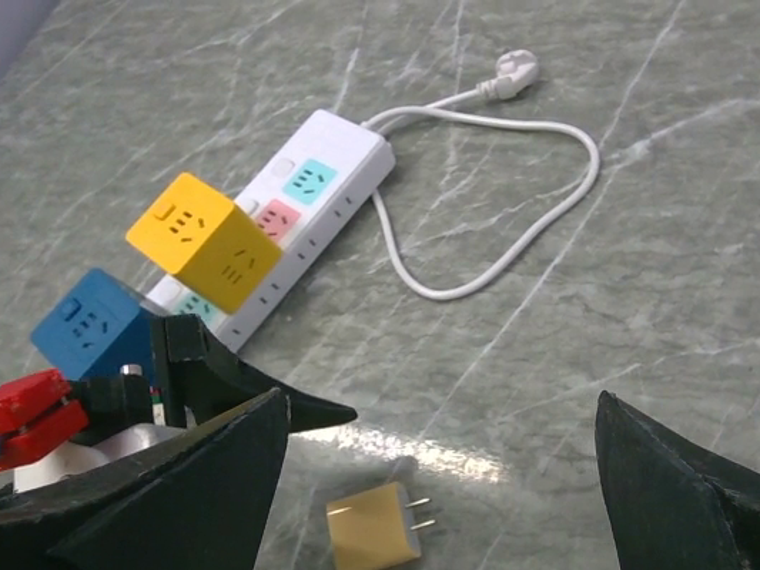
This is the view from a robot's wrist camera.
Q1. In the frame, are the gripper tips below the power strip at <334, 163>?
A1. Yes

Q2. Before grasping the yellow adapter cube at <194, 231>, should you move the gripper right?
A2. No

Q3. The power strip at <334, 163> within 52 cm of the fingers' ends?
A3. Yes

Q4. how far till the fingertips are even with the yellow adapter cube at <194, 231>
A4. Roughly 18.8 cm

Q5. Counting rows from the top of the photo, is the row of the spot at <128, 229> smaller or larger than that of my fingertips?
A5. Smaller

